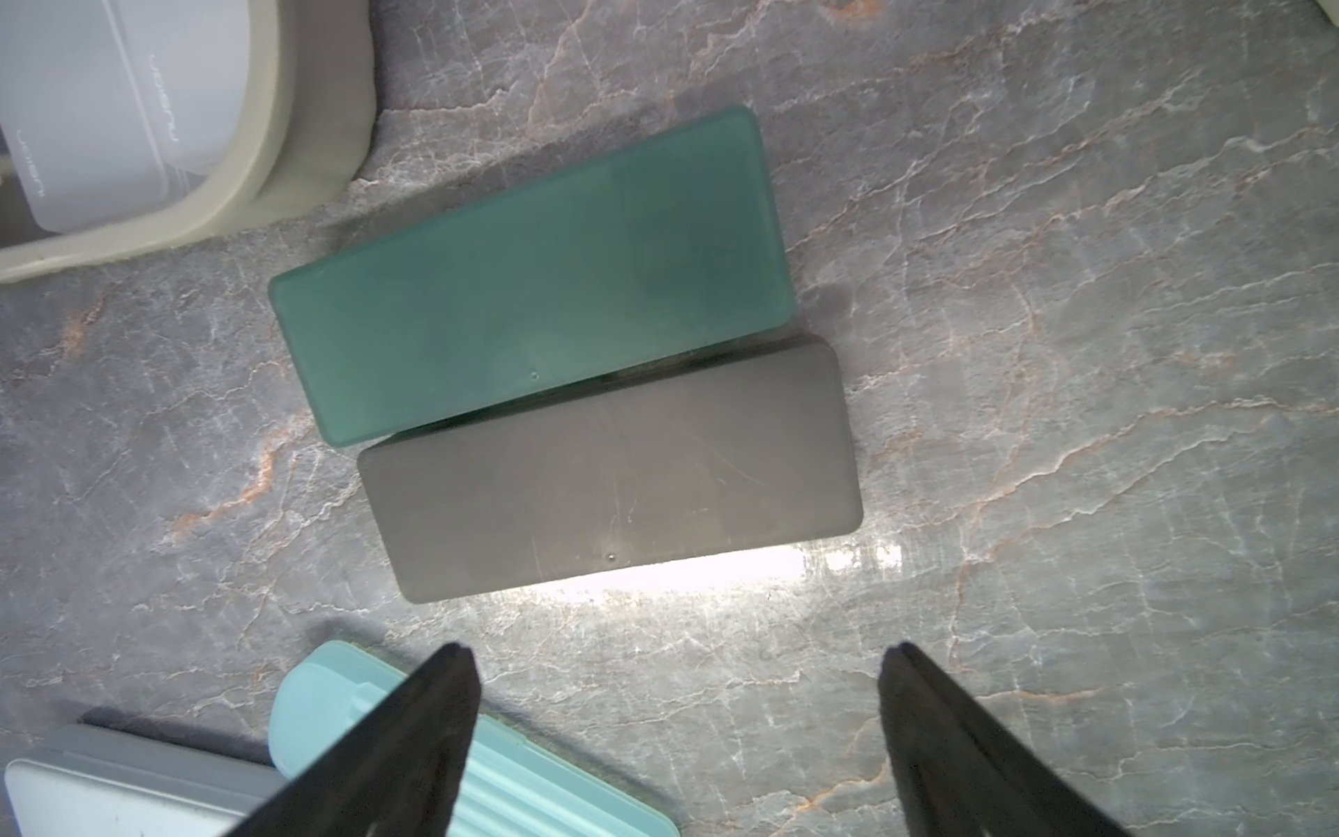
- the black case @ column 609, row 464 est. width (m): 0.067
- estimated depth of the black case @ column 609, row 464 (m): 0.175
- true length of the black case @ column 609, row 464 (m): 0.188
